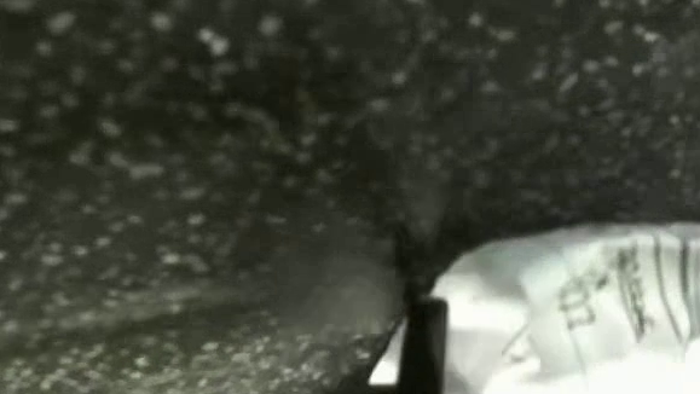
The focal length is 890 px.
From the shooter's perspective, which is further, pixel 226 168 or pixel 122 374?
pixel 122 374

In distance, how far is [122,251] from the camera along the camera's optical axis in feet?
0.41

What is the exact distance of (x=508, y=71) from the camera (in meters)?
0.11

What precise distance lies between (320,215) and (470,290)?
0.04 meters

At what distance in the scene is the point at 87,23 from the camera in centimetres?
8.9

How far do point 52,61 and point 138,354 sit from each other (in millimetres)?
77

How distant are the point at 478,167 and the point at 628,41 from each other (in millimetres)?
29

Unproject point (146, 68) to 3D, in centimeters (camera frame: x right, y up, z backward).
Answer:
(-2.0, 1.3, -9.6)

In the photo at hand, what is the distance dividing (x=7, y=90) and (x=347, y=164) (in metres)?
0.04

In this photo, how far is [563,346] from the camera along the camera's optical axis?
14.8 centimetres

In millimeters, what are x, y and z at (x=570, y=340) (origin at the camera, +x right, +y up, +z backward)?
(38, -25, -147)

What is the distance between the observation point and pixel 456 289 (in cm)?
15.1

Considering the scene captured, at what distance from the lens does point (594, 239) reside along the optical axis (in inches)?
5.84

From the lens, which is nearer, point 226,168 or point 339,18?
point 339,18

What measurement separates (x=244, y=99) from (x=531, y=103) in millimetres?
37

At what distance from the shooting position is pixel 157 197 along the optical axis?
117mm

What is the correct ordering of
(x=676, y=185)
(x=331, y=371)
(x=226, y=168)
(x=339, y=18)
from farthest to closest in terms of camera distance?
(x=331, y=371)
(x=676, y=185)
(x=226, y=168)
(x=339, y=18)

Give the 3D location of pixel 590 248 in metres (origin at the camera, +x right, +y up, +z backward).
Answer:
(0.041, -0.009, -0.148)

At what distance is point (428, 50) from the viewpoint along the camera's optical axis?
0.10 meters

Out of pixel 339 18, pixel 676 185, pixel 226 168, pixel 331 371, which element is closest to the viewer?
pixel 339 18

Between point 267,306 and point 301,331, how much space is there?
0.048 feet

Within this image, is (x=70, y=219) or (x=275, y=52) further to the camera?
(x=70, y=219)

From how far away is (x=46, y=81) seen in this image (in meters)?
0.10
